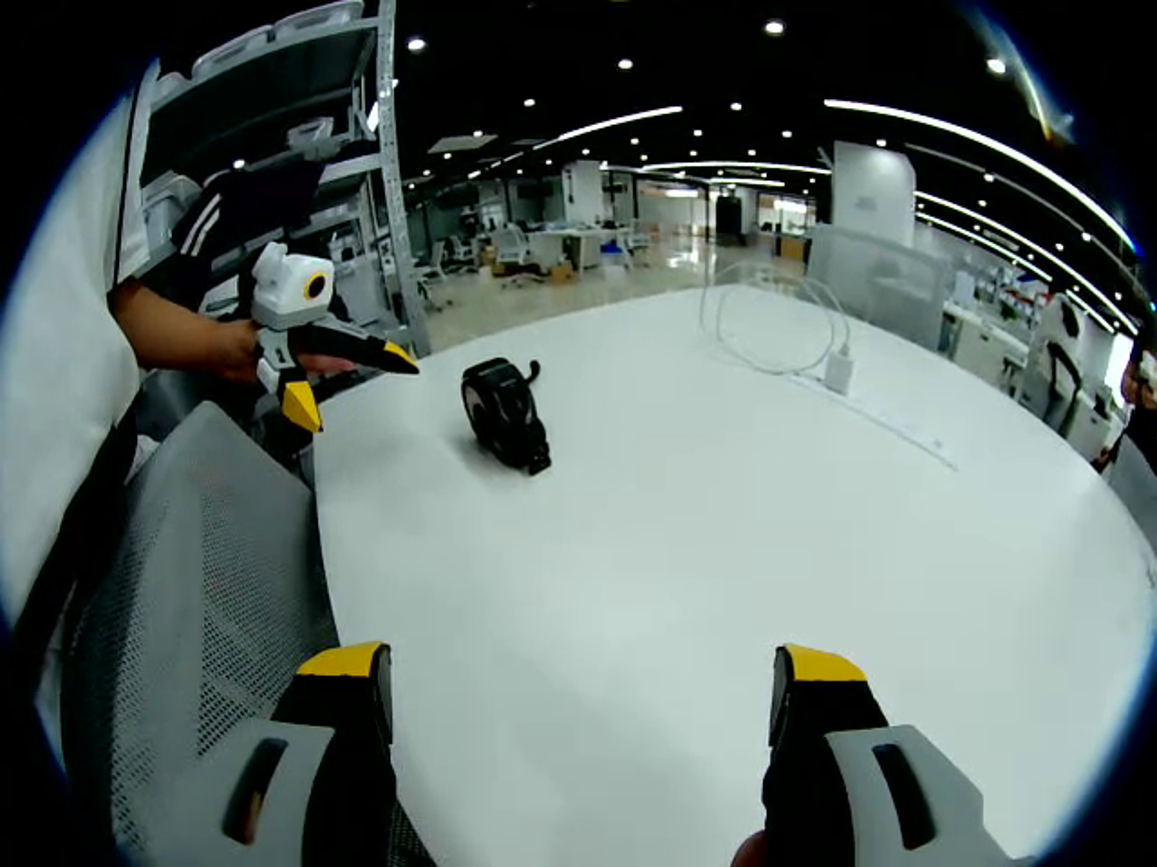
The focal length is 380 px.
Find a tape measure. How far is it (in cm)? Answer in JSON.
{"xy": [505, 410], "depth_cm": 31.8}
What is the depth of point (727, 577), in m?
0.233
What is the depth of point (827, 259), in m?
0.898
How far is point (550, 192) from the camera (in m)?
4.995
